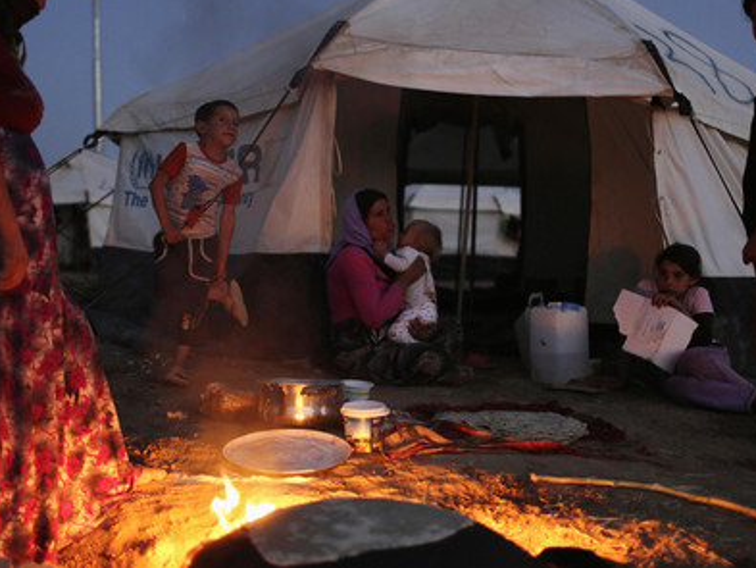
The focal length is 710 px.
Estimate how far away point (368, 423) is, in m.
2.605
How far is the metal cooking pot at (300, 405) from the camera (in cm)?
281.6
